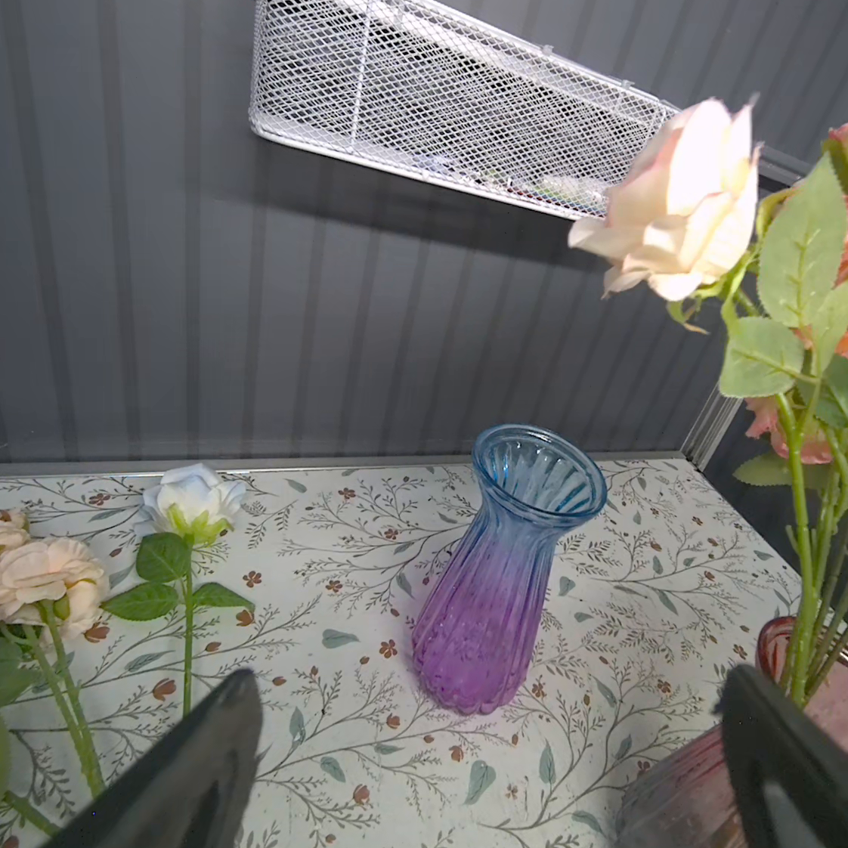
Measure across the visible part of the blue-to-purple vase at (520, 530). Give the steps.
Actual size ≈ 22.4 cm
Edges: (461, 711), (553, 433)
Size in pixels = √((553 - 461)² + (711 - 433)²) = 293 px
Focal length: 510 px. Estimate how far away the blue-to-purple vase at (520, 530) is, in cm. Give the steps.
Distance = focal length · actual size / size in pixels = 510 · 22.4 / 293 = 39.0 cm
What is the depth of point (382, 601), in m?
0.500
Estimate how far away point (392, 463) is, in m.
0.671
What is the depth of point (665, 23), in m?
0.539
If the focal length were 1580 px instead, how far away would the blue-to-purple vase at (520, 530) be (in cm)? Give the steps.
Distance = focal length · actual size / size in pixels = 1580 · 22.4 / 293 = 120.8 cm
